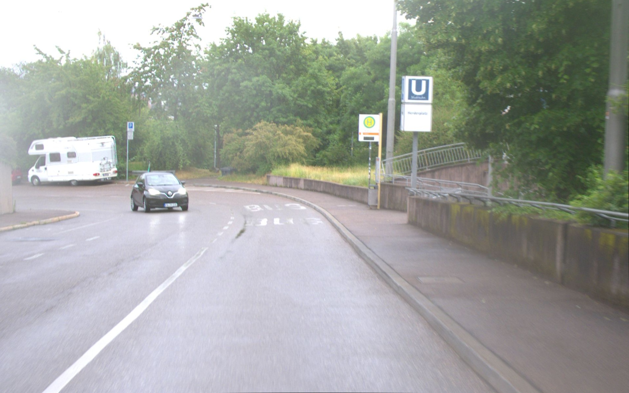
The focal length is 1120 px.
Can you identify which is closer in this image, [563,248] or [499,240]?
[563,248]

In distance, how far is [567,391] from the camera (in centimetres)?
746

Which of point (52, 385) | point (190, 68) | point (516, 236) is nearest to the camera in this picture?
point (52, 385)

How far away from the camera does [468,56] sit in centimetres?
1977

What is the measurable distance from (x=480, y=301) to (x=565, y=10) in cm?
657

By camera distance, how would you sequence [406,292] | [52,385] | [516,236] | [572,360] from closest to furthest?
[52,385] → [572,360] → [406,292] → [516,236]

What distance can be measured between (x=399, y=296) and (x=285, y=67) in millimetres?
59732

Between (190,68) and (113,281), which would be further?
(190,68)

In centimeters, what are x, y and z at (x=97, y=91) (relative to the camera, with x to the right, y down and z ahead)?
(-1450, -676, 7571)

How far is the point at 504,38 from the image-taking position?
56.9ft

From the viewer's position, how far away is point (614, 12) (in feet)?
57.4

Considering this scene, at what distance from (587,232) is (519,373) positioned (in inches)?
212

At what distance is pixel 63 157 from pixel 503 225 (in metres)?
56.5

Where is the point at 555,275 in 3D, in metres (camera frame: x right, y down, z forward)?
(3.15, 1.07, 14.56)

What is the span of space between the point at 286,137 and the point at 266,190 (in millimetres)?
7388

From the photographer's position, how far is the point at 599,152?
18342 millimetres

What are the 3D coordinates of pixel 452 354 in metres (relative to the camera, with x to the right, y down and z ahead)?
(1.22, 1.40, 9.76)

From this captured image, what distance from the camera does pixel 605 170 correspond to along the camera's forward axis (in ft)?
50.3

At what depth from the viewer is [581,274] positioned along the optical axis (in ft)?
43.7

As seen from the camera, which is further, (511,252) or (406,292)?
(511,252)

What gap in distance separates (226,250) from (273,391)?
14626mm

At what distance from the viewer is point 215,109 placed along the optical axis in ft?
229

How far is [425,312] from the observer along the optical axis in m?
12.1
